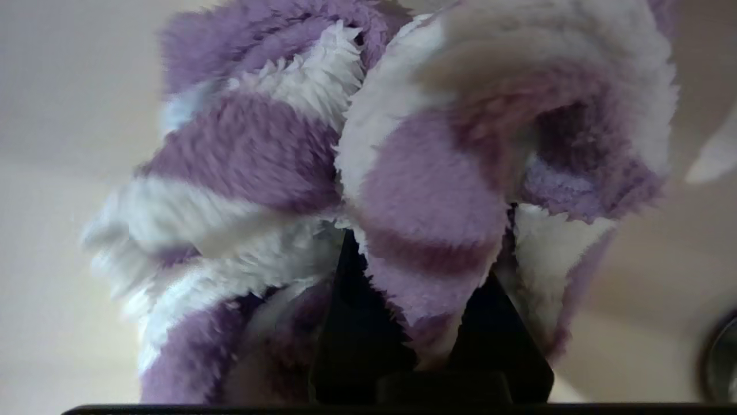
Q1. What is the depth value of the spot at pixel (71, 199), in inches?
A1. 4.7

Q2. I'm trying to figure out if the spot at pixel (69, 350) or the spot at pixel (48, 49) is closer to the camera. Which?
A2. spot at pixel (48, 49)

Q3. In this image, which is closer: the spot at pixel (629, 388) or the spot at pixel (114, 117)?
A3. spot at pixel (114, 117)

